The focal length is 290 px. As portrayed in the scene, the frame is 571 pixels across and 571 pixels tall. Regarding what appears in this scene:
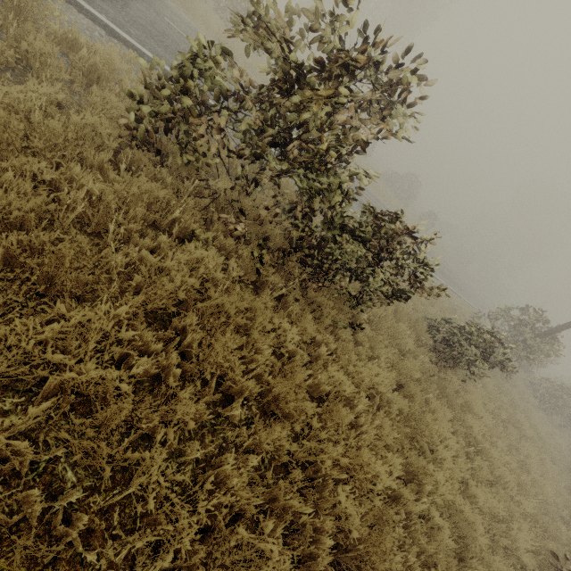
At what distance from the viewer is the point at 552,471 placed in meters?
10.3

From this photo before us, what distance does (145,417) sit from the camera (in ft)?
7.92

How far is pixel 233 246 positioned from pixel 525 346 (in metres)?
15.3

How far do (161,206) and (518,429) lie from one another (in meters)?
13.5

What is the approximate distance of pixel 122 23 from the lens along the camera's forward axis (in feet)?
21.4

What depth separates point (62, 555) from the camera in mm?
1833

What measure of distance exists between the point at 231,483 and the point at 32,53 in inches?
212

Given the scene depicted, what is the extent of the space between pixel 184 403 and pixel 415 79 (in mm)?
4224

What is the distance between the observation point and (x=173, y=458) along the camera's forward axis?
2582 millimetres

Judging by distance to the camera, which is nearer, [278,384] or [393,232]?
[278,384]

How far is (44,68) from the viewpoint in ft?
12.5

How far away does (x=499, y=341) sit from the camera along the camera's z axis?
768 cm

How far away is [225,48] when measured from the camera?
3.49 meters

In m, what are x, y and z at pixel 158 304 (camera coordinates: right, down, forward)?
(-1.41, 0.21, 3.17)

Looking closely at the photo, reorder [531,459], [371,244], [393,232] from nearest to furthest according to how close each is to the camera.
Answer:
[393,232] → [371,244] → [531,459]

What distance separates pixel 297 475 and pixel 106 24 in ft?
29.7

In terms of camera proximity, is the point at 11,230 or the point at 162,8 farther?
the point at 162,8

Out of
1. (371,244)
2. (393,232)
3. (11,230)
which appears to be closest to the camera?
(11,230)

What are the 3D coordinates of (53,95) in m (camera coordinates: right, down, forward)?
(-2.88, -2.35, 3.54)

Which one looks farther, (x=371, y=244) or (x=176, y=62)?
(x=371, y=244)

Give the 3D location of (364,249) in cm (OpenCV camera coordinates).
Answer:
(126, -58, 455)

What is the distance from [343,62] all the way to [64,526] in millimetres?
4742
